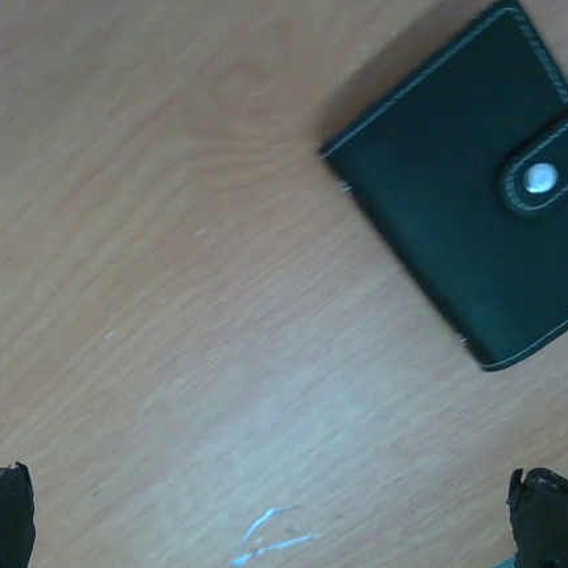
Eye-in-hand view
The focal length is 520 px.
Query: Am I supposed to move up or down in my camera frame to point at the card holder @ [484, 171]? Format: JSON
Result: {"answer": "up"}
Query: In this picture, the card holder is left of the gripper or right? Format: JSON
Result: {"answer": "right"}
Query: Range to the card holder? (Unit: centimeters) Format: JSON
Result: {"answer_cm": 17.4}
